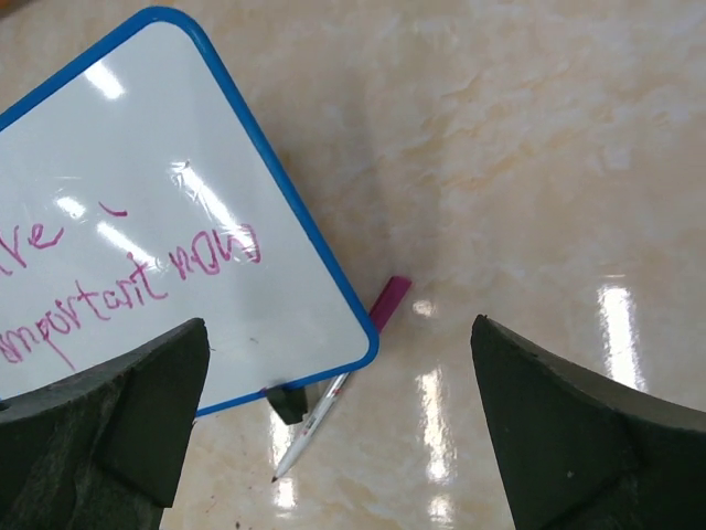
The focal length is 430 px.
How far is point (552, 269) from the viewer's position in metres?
0.258

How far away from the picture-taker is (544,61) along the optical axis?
10.60 inches

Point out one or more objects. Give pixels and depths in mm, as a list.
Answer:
- marker (331, 398): 298 mm

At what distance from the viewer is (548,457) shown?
3.65 inches

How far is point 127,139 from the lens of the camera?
212mm

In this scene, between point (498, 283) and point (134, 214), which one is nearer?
point (134, 214)

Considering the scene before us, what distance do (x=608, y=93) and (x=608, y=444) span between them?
25.2 centimetres

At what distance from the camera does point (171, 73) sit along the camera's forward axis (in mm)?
194

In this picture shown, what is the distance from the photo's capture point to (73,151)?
22.0cm

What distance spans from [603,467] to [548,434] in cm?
1.9

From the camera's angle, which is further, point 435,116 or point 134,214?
point 435,116

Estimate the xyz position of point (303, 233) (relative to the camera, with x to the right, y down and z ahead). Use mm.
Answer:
(-25, -18, 224)

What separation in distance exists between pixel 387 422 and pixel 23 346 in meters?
0.254

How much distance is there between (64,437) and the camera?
0.070 meters

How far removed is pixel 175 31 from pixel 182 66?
1.4cm

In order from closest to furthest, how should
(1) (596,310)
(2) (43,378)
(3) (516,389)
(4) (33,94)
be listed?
(3) (516,389) < (4) (33,94) < (1) (596,310) < (2) (43,378)

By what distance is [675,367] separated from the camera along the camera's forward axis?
233 millimetres

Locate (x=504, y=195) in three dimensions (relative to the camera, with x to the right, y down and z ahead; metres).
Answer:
(0.095, -0.046, 0.271)
